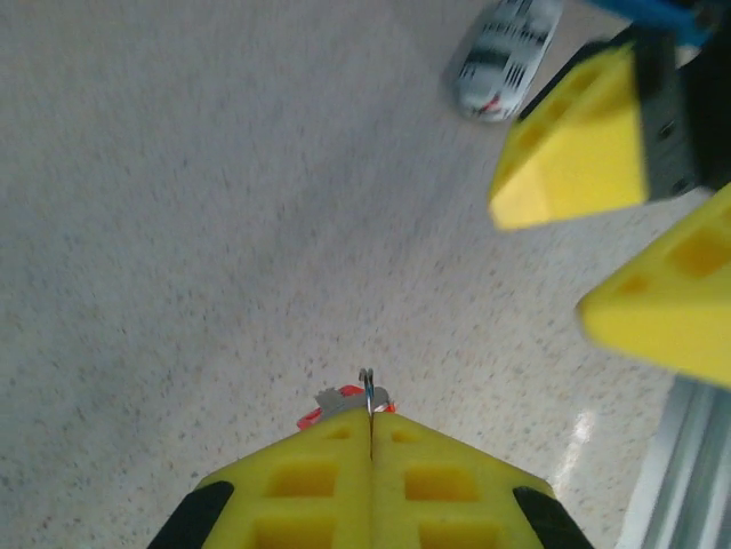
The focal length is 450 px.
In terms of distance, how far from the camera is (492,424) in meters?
0.31

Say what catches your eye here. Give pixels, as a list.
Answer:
- keys [334,400]
- thin metal keyring [369,388]

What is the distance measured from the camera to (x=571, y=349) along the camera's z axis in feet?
1.08

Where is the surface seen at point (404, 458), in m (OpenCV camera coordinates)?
(0.006, 0.029, 0.071)

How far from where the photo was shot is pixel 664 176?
0.527ft

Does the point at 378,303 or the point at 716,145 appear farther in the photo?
the point at 378,303

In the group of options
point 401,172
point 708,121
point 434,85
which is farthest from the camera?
point 434,85

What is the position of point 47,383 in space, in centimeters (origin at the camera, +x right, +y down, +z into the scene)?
(-21.9, 7.6, 30.3)

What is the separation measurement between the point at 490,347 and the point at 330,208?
165 millimetres

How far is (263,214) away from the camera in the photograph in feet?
1.18

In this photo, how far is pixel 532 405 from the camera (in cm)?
31.3

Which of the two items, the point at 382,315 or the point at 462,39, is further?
the point at 462,39

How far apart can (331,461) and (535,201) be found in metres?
0.12

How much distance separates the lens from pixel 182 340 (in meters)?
0.32

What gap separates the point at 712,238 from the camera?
92 mm

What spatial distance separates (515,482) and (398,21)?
47.7cm

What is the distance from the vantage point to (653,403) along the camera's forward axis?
1.041ft

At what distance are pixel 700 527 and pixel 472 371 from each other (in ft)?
0.57
